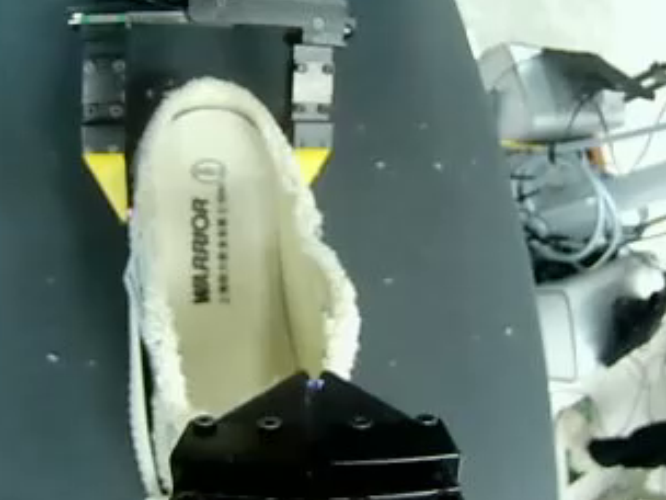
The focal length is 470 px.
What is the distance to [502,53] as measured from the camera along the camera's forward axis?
37.14 inches

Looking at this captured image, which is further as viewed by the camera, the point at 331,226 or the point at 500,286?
the point at 500,286

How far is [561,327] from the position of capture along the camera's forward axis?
0.906 metres

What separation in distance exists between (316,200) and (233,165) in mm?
64

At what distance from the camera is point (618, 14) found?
1.779 metres

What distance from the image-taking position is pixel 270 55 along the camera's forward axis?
270 millimetres

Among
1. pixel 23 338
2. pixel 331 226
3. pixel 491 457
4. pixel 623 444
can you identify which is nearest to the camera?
pixel 23 338

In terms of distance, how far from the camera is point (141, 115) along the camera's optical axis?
0.237 m

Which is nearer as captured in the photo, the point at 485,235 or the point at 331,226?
the point at 331,226

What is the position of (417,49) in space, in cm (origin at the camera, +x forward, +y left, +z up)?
(31.5, -6.4, 14.6)

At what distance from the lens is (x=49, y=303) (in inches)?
8.24

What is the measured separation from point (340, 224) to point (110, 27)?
0.550ft

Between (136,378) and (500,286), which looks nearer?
(136,378)

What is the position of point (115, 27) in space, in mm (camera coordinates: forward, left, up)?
(174, 98, 98)

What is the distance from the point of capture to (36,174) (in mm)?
212

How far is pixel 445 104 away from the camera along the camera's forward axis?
317mm

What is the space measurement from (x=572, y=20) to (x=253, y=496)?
6.776 ft

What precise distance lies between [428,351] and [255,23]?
21.6cm

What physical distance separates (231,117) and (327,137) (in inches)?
1.95

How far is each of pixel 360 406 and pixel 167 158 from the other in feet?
0.523

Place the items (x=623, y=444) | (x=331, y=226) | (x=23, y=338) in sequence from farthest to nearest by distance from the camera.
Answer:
(x=623, y=444)
(x=331, y=226)
(x=23, y=338)

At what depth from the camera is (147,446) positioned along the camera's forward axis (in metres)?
0.199

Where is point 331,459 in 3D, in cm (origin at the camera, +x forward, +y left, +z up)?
(8.1, 0.0, -3.9)
